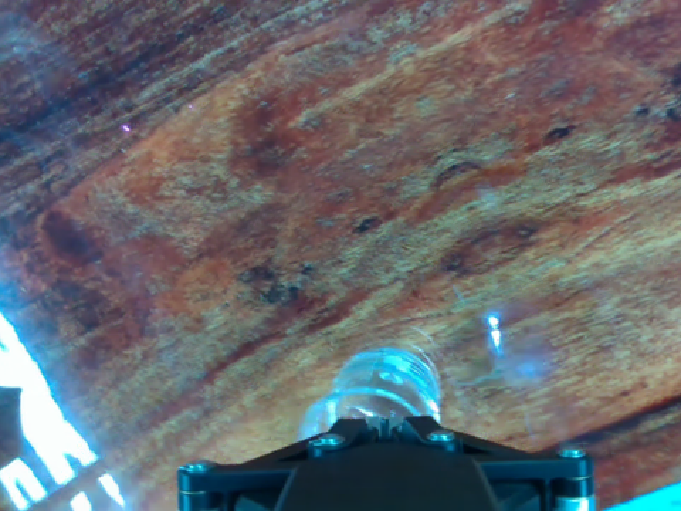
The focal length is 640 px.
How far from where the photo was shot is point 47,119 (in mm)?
507

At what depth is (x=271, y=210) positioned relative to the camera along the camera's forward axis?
0.485 meters

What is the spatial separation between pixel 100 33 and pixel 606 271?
408 mm

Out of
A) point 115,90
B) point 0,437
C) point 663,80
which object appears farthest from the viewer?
point 0,437

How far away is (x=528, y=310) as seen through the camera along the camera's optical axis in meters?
0.459

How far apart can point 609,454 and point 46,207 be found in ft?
1.535

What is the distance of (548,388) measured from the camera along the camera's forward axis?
1.523 ft

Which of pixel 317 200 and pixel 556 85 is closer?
pixel 556 85

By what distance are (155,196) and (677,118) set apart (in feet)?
1.245

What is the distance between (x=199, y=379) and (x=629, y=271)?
33.5 centimetres

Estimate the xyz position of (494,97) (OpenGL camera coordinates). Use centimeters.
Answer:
(10.8, 11.1, -44.4)

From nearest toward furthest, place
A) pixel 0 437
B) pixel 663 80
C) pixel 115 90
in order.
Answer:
pixel 663 80 < pixel 115 90 < pixel 0 437

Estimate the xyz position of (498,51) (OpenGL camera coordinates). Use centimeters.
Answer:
(10.9, 14.1, -44.0)

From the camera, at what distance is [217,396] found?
514mm

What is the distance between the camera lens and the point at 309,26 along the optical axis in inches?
18.18

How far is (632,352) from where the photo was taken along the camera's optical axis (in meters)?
0.449

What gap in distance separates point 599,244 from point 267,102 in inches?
10.24

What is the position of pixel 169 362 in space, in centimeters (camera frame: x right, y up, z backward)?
(-13.4, -8.4, -51.7)

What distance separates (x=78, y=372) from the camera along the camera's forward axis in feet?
1.747

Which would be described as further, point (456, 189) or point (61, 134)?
point (61, 134)

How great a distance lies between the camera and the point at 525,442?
0.473m

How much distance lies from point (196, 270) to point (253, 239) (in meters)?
0.052

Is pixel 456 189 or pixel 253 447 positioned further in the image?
pixel 253 447
